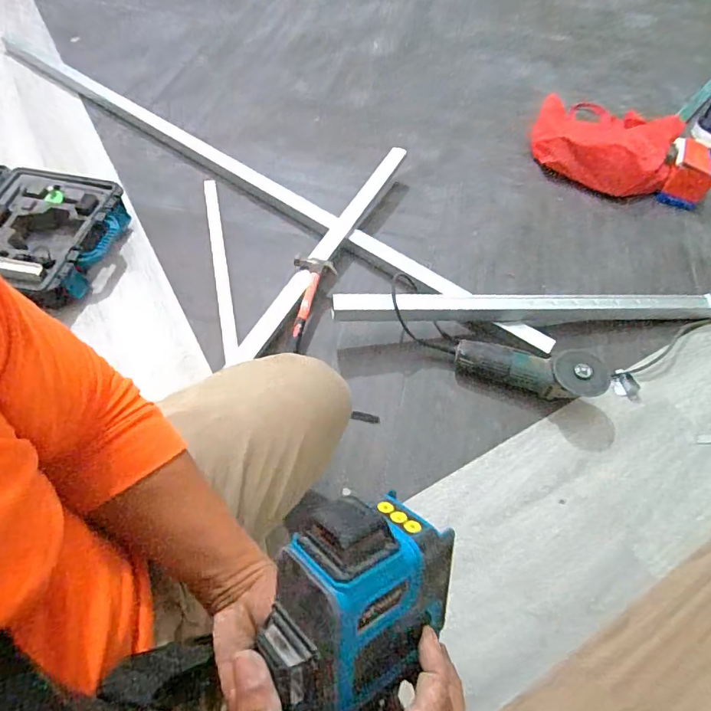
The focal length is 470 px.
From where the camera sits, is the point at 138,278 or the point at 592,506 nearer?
the point at 592,506

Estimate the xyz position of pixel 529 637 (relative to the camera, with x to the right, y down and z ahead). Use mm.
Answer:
(257, 417, 699)

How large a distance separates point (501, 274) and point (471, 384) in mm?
287

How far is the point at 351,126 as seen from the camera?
4.770 feet

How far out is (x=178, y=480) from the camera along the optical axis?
0.401m

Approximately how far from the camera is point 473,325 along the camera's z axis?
0.958m

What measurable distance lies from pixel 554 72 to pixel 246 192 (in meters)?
1.088

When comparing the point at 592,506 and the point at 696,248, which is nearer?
the point at 592,506

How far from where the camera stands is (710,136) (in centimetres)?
130.8

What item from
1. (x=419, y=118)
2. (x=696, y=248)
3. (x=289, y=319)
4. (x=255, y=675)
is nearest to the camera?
(x=255, y=675)

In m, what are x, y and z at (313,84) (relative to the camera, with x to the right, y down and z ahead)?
(-0.134, -0.871, 1.521)

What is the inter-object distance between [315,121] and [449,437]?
1126 mm

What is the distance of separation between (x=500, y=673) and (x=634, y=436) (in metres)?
0.467

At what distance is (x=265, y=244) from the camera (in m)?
1.113

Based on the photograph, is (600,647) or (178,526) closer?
(178,526)

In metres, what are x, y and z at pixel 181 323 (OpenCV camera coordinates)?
(-0.353, -0.065, 0.962)

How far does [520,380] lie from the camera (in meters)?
0.879

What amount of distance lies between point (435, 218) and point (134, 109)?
34.06 inches

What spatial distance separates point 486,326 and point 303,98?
104.0 centimetres

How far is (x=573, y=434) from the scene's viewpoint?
871 mm

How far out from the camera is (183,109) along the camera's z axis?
1643 mm

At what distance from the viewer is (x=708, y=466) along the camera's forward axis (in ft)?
2.734

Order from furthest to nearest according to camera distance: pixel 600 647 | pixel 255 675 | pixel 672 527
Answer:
pixel 672 527 > pixel 600 647 > pixel 255 675
